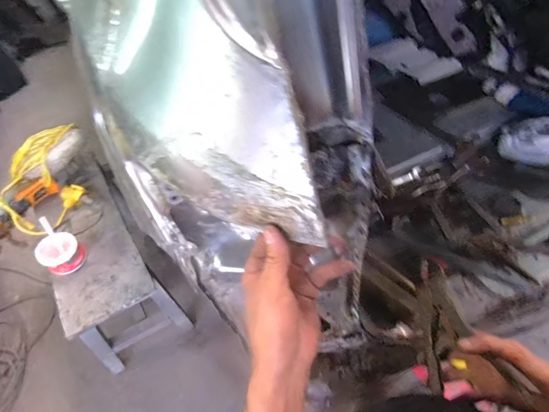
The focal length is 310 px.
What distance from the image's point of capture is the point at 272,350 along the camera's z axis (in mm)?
257

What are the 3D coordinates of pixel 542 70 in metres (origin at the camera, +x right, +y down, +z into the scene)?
(0.966, -0.485, 1.108)

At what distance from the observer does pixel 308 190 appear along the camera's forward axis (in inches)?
10.12

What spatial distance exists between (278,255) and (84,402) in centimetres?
141.6

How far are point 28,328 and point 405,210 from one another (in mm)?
1687

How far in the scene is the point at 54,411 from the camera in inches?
46.46

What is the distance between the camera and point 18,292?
4.909 feet

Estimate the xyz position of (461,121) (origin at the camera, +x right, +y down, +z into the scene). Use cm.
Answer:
(65.3, -29.4, 107.0)

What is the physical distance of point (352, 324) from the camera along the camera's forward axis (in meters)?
0.561

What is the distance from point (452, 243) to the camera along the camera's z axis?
747 mm

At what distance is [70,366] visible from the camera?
1287mm

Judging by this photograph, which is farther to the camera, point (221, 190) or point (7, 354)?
point (7, 354)

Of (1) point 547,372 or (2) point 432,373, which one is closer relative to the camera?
(1) point 547,372

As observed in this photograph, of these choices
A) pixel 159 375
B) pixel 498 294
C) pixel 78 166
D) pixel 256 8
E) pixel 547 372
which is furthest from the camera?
pixel 159 375

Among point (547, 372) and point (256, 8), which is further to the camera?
point (547, 372)

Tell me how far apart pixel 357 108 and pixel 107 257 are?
0.913 meters

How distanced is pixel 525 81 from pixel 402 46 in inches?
19.53

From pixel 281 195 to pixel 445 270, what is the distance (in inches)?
24.25

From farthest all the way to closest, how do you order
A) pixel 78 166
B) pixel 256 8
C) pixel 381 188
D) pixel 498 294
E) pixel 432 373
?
pixel 78 166 > pixel 381 188 > pixel 498 294 > pixel 432 373 > pixel 256 8

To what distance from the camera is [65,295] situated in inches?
34.22

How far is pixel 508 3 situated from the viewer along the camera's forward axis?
127.6 cm

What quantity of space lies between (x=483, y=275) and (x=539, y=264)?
0.136m

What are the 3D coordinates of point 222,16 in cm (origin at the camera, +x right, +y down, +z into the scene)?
(-4.2, -15.3, 24.8)
